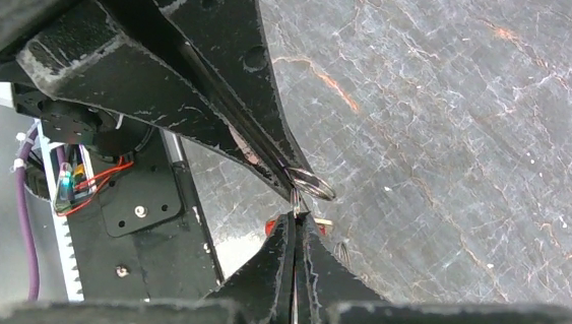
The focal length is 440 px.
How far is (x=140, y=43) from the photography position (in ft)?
0.328

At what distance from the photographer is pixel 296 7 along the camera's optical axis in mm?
460

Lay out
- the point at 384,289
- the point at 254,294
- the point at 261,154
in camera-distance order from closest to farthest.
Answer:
1. the point at 254,294
2. the point at 261,154
3. the point at 384,289

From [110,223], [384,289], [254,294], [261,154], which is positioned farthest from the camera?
[110,223]

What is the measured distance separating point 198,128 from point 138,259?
0.281 m

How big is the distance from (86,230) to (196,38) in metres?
0.341

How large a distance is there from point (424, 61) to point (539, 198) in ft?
0.540

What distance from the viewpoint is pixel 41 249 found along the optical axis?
39.5 cm

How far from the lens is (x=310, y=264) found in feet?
0.315

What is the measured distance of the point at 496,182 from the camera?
14.92 inches

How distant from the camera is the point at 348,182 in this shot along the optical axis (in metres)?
0.391

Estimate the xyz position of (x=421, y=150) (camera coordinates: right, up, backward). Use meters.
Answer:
(0.123, 0.010, -0.395)

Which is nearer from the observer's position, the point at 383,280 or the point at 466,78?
the point at 383,280

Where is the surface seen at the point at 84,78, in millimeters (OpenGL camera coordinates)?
(-42, 17, -94)

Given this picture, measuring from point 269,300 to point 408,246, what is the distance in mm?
314

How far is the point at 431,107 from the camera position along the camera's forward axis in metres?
0.409

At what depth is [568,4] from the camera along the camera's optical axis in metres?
0.433

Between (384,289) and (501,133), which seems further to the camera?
(501,133)

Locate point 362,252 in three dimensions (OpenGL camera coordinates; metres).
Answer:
(0.065, -0.077, -0.369)

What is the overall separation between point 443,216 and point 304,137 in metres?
0.143

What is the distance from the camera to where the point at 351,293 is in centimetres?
8.0

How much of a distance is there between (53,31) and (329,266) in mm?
74

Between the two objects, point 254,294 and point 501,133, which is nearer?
point 254,294
